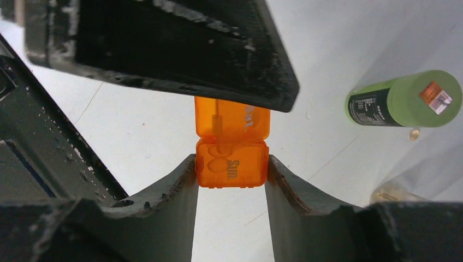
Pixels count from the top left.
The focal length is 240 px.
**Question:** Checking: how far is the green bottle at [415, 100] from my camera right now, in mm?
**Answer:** 196 millimetres.

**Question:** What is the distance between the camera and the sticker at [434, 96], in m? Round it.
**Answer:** 0.20 metres.

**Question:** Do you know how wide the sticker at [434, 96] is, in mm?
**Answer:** 24 millimetres.

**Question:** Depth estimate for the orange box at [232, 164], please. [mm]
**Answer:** 127 millimetres.

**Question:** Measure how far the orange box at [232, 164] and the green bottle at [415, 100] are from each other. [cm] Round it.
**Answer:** 18 centimetres.

